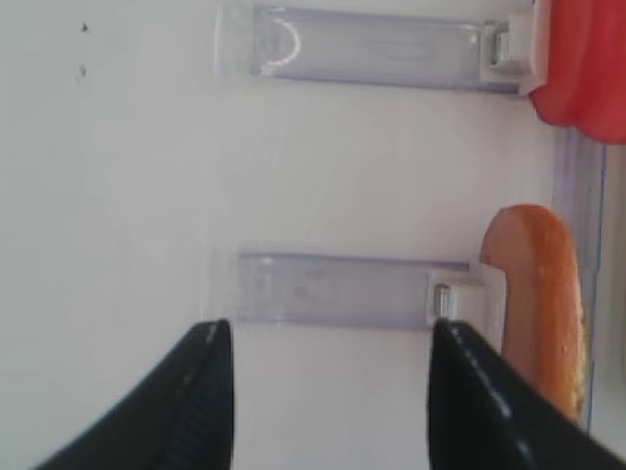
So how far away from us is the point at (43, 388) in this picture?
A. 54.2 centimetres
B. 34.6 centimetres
B
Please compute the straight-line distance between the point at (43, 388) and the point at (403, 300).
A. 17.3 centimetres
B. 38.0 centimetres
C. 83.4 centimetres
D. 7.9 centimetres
A
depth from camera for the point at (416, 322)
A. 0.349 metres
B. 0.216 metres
A
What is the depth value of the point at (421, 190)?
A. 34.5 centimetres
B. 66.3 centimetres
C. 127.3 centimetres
A
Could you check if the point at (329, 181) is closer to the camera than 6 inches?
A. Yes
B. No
B
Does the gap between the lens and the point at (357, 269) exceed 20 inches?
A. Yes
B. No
B
